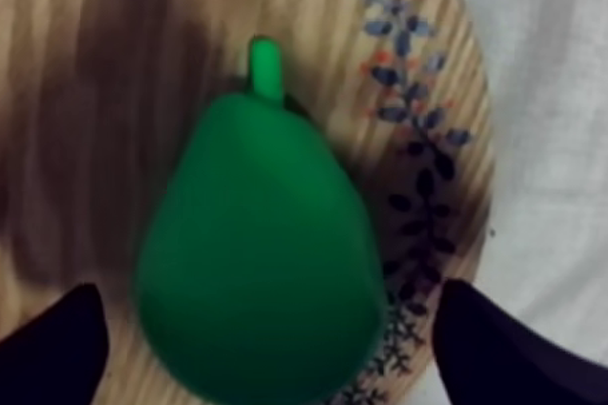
In this image, the depth of the green pear @ (257,269) is roughly 10.8 cm.
The breadth of the green pear @ (257,269) is about 5.8 cm.
